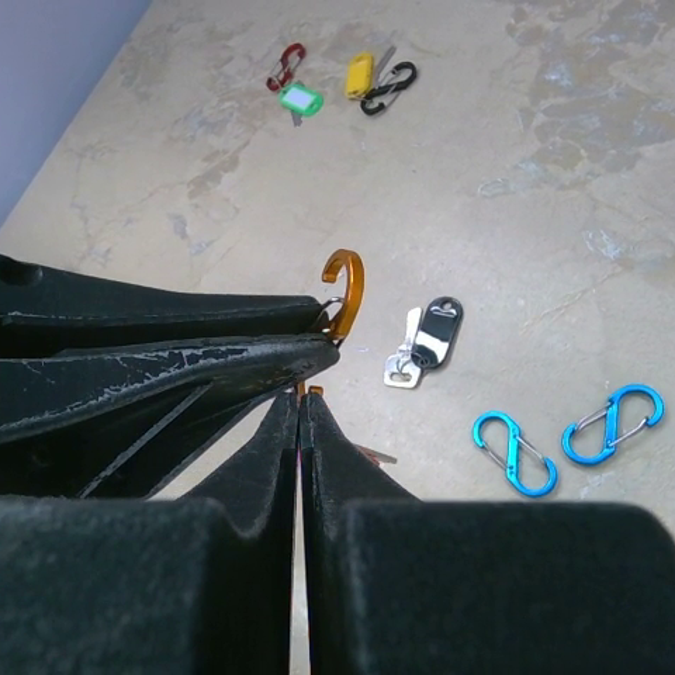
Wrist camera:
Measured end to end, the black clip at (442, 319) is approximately 2 in.
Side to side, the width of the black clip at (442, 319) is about 1 in.
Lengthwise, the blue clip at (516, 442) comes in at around 2 in.
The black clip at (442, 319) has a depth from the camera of 13 in.
